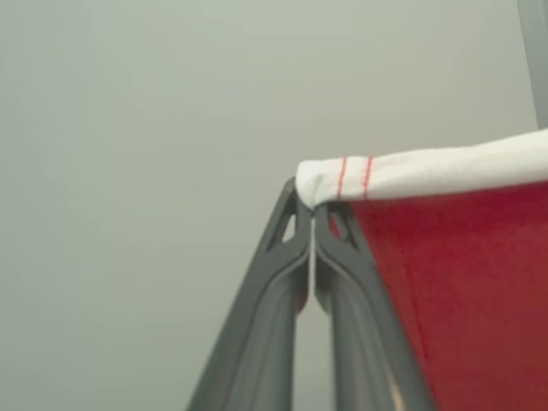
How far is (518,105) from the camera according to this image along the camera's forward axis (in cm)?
43.4

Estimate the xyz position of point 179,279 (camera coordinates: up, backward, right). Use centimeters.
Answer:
(-7.9, -46.6, -10.0)

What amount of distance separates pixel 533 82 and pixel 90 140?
477 millimetres

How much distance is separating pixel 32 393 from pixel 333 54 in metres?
0.488

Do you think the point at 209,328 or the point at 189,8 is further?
the point at 209,328

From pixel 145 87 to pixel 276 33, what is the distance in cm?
14.4

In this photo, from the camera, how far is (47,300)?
46.8 cm

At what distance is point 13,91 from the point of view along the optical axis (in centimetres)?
42.1

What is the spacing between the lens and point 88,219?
1.495ft

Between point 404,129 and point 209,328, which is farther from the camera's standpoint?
point 209,328

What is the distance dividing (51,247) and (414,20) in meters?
0.453

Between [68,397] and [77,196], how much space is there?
0.726 feet

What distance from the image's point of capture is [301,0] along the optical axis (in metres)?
0.409

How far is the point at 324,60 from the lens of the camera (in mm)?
421

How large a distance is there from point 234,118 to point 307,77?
8.8cm

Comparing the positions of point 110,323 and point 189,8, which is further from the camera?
point 110,323

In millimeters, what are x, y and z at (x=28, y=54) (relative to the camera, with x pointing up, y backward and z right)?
(151, -414, -245)

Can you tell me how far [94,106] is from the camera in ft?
1.397

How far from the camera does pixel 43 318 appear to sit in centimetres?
47.0

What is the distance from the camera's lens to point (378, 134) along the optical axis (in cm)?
43.7

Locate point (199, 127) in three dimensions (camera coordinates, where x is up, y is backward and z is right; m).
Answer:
(0.082, -0.434, -0.076)
